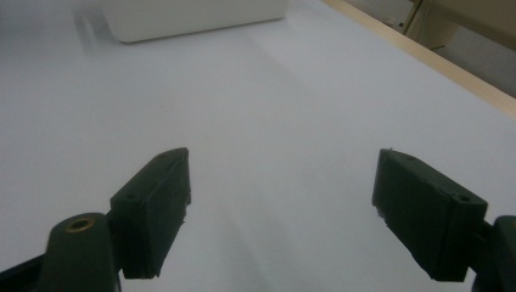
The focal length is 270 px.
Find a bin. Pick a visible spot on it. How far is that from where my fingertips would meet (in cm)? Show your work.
Where the fingertips would meet: at (278, 161), depth ≈ 11.2 cm
Bin: at (195, 18), depth ≈ 35.4 cm
Ahead = object depth - fingertip depth = 35.4 - 11.2 = 24.2 cm
Right of the fingertips ≈ -9.2 cm
Down from the fingertips ≈ -17.7 cm
Total distance = √(ahead² + right² + down²) = √(24.2² + (-9.2)² + (-17.7)²) = 31.4 cm
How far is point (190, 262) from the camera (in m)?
0.174
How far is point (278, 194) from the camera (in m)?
0.214
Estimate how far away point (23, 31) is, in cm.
33.3
